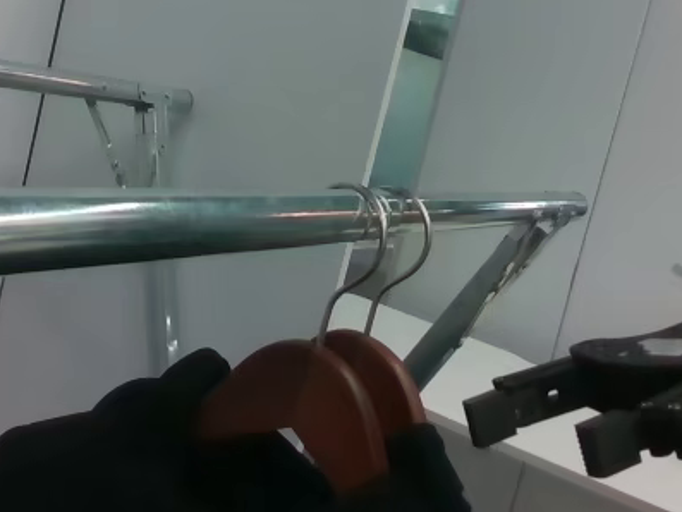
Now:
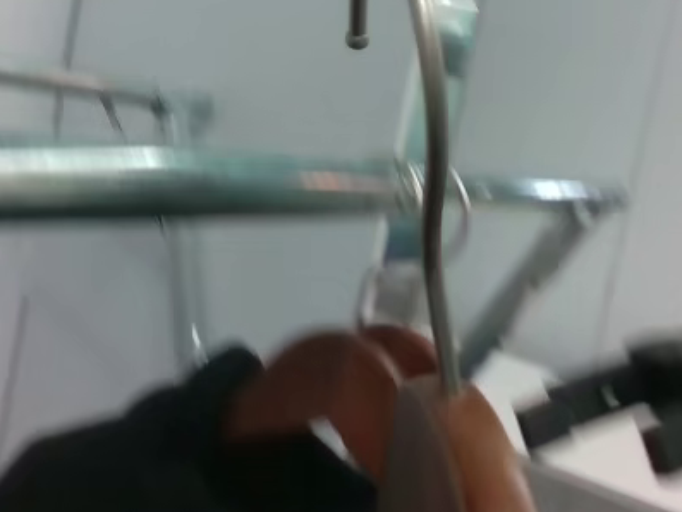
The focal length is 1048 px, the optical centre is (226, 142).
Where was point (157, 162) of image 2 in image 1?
[135, 205]
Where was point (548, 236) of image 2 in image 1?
[511, 241]
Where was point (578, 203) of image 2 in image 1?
[539, 214]
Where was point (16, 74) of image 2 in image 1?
[3, 74]
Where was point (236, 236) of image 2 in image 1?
hidden
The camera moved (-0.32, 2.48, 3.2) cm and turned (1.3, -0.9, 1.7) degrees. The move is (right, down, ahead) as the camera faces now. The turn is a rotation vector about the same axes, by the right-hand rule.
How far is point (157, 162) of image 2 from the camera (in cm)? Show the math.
In image 1: (135, 205)
Lens distortion: small
Corrected for the turn = (135, 205) rotated by (-1.3, 0.9, -1.7) degrees = (154, 231)
Disparity in y = 231 - 162 = 69 px
Pixels from centre = 231 - 142 = 89 px
Depth = (focal length * move down - pixels from centre * move ahead) / disparity = (1048 * 2.48 - 89 * 3.2) / 69 = (2599.04 - 284.8) / 69 = 2314.24 / 69 = 33.5 cm
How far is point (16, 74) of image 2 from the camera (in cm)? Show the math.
In image 1: (3, 74)
Lens distortion: small
Corrected for the turn = (3, 74) rotated by (-1.3, 0.9, -1.7) degrees = (19, 104)
Disparity in y = 104 - 74 = 30 px
Pixels from centre = 104 - 142 = -38 px
Depth = (focal length * move down - pixels from centre * move ahead) / disparity = (1048 * 2.48 - (-38) * 3.2) / 30 = (2599.04 - (-121.6)) / 30 = 2720.64 / 30 = 90.7 cm
